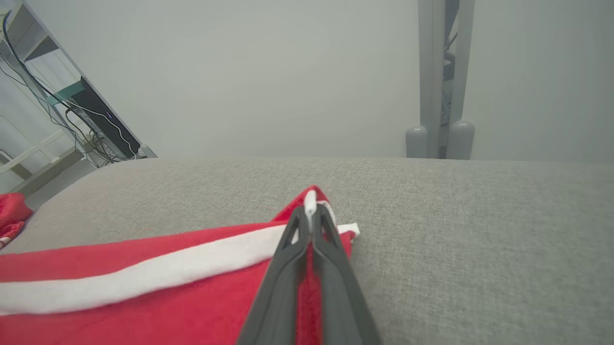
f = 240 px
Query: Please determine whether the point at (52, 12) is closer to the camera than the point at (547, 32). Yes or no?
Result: no
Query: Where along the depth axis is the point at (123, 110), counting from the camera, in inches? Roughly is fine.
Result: 30
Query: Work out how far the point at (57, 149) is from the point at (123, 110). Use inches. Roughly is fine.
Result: 79
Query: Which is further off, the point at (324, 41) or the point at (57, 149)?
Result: point at (57, 149)
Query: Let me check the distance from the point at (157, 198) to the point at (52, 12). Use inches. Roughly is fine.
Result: 32
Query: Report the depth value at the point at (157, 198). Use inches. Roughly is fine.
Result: 11
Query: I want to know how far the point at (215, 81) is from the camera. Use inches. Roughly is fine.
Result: 22
